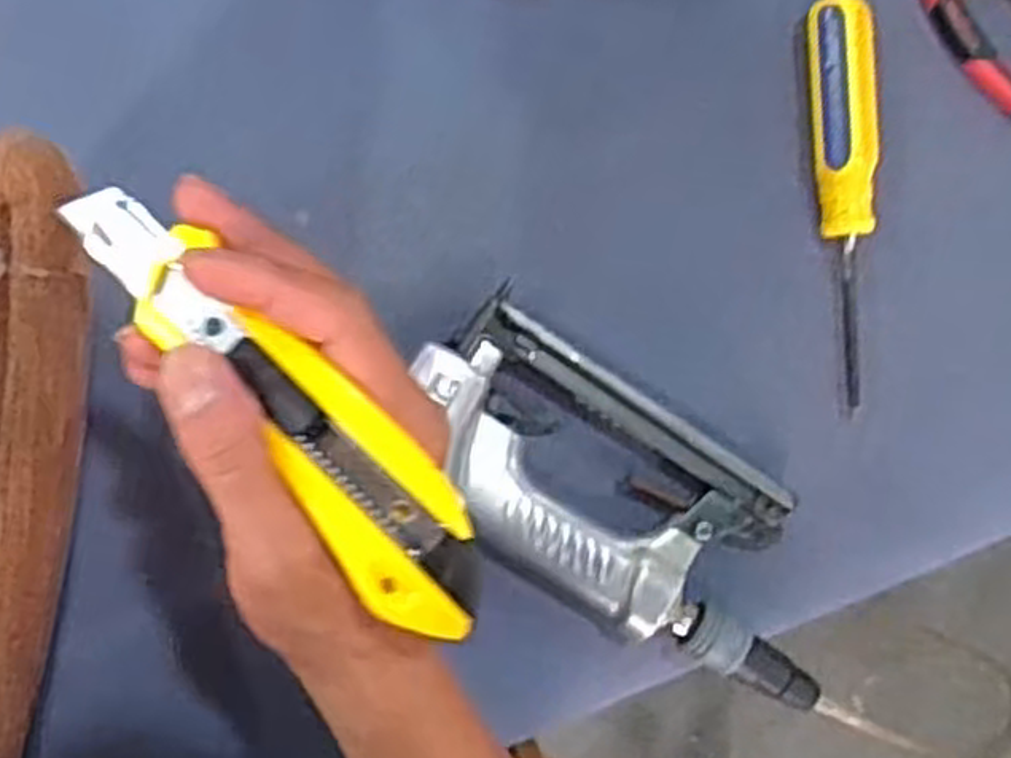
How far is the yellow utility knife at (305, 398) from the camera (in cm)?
31.6
